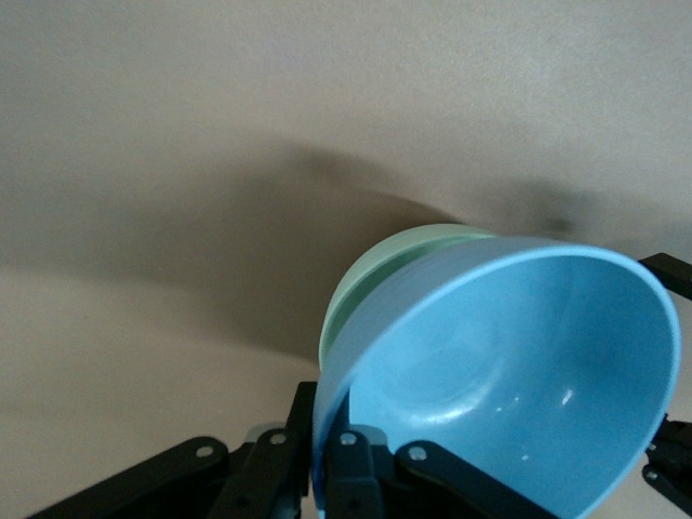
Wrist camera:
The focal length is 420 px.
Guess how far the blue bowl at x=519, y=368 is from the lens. Roughly 7.7 in.
